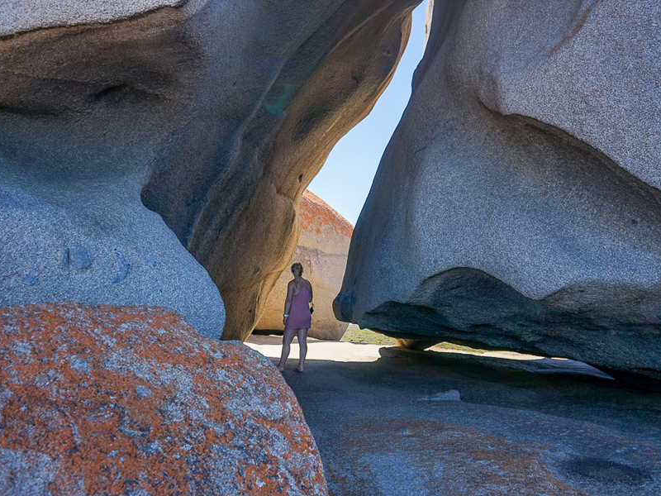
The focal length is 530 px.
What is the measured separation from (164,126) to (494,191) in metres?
2.78

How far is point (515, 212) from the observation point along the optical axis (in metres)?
4.29

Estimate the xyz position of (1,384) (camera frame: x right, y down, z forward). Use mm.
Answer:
(-1002, 416, 1585)

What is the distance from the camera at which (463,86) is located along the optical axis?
4.76 m

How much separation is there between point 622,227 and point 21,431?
399cm

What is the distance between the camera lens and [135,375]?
185 cm

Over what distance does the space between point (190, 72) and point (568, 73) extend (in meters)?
2.75

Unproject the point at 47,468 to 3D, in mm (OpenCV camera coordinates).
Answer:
(-765, 595, 1409)

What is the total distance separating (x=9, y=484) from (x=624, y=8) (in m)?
4.14

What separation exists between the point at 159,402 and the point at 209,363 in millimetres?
350

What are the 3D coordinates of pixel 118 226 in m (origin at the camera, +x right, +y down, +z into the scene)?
(-1.30, -0.13, 3.20)

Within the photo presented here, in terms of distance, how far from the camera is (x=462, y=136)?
15.8 feet

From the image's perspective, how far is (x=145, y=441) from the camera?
63.7 inches

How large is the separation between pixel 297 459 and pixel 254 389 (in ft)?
1.19

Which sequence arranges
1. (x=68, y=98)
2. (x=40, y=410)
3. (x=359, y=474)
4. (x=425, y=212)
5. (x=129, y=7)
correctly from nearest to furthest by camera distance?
(x=40, y=410) < (x=359, y=474) < (x=129, y=7) < (x=68, y=98) < (x=425, y=212)

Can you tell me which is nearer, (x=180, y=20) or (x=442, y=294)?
(x=180, y=20)

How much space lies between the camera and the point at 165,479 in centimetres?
153

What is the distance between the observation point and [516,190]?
4360 millimetres

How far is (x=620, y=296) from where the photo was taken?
3.94 meters

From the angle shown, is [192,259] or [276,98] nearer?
[192,259]

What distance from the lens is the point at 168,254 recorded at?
3.21m

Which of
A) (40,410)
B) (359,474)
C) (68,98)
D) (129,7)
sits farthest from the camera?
(68,98)
